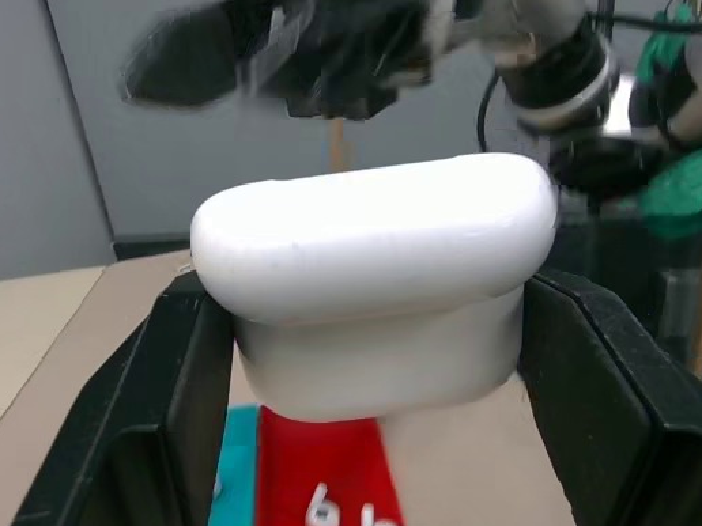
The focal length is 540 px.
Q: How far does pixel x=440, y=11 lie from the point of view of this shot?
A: 20.9 centimeters
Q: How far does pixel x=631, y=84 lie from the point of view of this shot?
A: 31.9 centimeters
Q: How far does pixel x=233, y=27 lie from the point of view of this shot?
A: 18.5 centimeters
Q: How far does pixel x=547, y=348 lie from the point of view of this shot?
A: 8.4 centimeters
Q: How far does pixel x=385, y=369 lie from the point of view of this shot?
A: 8.9 centimeters
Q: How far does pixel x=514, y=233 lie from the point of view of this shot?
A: 7.3 centimeters
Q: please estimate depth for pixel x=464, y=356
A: 8.9 centimeters
